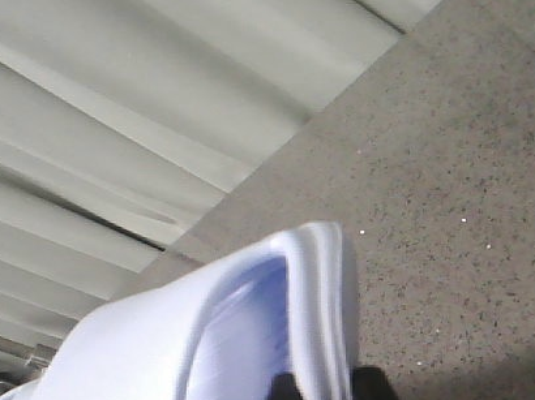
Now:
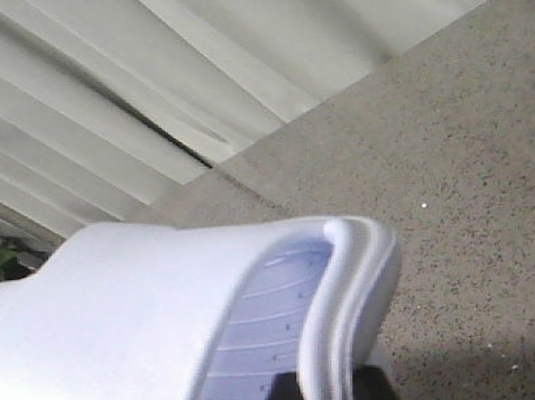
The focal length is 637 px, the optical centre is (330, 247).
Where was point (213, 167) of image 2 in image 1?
[165, 249]
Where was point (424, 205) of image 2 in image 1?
[362, 231]
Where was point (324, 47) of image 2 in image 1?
[250, 118]
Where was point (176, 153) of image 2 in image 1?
[128, 242]
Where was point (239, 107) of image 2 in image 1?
[181, 187]
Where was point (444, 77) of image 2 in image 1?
[359, 123]
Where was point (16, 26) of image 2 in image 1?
out of view
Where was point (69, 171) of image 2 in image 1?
[24, 281]
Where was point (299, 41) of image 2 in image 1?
[226, 116]
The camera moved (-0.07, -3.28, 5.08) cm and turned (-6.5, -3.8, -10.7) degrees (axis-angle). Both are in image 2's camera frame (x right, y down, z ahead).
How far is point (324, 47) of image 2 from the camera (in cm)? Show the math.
In image 1: (250, 118)
Lens distortion: small
With the camera's turn undone = (250, 118) rotated by (6.5, 3.8, 10.7) degrees = (323, 33)
Disparity in y = 33 - 47 = -14 px
Pixels from centre = 33 - 247 = -214 px
Depth = (focal length * move down - pixels from centre * move ahead) / disparity = (637 * (-3.28) - (-214) * 5.08) / (-14) = (-2089.36 - (-1087.12)) / (-14) = -1002.24 / (-14) = 71.6 cm
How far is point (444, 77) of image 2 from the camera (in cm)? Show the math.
In image 1: (359, 123)
Lens distortion: small
With the camera's turn undone = (359, 123) rotated by (6.5, 3.8, 10.7) degrees = (433, 57)
Disparity in y = 57 - 77 = -20 px
Pixels from centre = 57 - 247 = -190 px
Depth = (focal length * move down - pixels from centre * move ahead) / disparity = (637 * (-3.28) - (-190) * 5.08) / (-20) = (-2089.36 - (-965.2)) / (-20) = -1124.16 / (-20) = 56.2 cm
